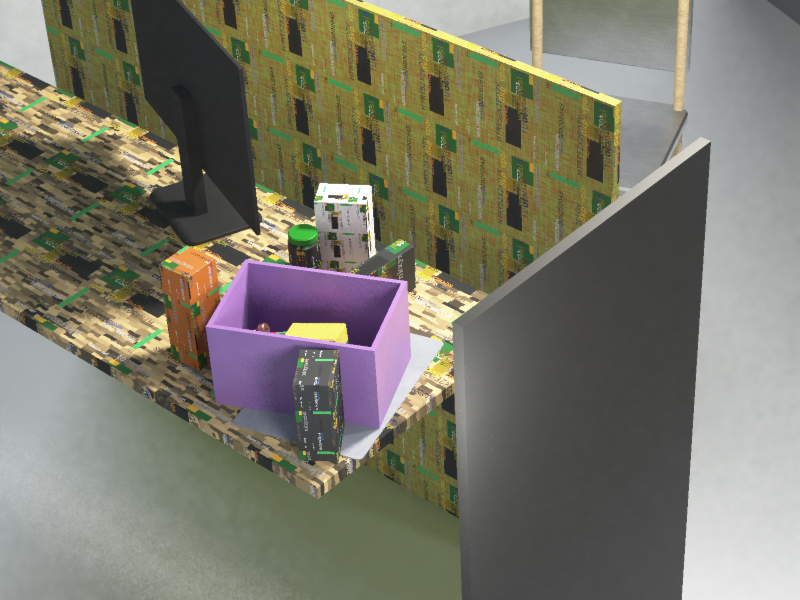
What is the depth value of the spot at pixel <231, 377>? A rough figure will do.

Depth: 3.3 m.

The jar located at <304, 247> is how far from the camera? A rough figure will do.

Roughly 3.5 m.

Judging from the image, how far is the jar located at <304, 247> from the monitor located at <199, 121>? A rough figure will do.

Just about 0.3 m.

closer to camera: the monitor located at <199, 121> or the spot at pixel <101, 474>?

That would be the monitor located at <199, 121>.

